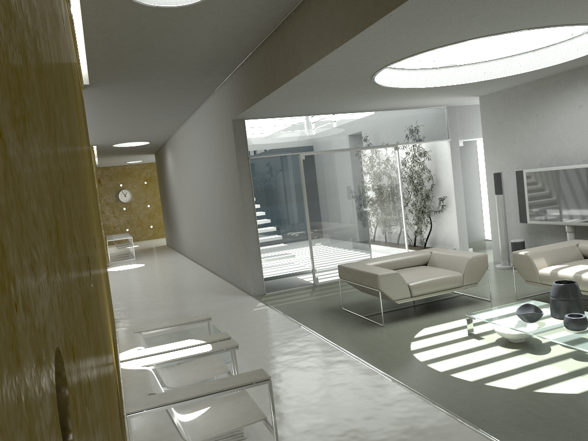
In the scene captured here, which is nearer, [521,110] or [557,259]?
[557,259]

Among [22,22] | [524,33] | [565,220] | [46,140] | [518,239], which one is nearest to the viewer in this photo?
[22,22]

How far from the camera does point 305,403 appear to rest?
3784mm

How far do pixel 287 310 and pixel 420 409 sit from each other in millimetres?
3354

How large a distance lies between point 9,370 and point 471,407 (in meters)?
3.64

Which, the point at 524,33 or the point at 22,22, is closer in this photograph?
the point at 22,22

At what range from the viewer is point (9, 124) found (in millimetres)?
371

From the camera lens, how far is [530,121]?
732cm

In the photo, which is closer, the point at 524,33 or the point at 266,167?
the point at 524,33

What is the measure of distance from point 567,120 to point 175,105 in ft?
20.7

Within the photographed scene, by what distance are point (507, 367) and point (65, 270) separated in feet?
13.3

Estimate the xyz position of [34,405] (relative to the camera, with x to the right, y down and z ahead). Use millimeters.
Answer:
(-160, 114, 314)

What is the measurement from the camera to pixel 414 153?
377 inches

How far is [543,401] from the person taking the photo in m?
3.41

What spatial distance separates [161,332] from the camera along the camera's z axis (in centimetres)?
630

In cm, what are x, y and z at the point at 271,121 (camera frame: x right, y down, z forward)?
(-34, -153, 787)

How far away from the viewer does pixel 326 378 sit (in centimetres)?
423

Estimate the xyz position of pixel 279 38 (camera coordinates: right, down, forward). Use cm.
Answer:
(-15, -193, 538)

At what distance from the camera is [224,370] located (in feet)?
11.8

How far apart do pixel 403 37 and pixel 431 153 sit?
573 centimetres

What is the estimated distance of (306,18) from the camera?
4.68m

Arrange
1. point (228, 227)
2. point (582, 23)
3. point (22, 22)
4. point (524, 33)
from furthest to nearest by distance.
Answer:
point (228, 227), point (524, 33), point (582, 23), point (22, 22)

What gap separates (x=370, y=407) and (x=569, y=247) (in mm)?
3622
